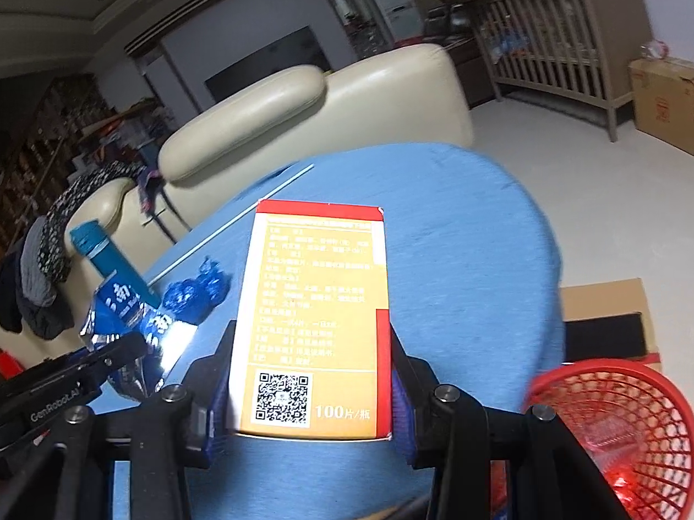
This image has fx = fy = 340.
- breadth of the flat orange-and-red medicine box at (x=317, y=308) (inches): 2
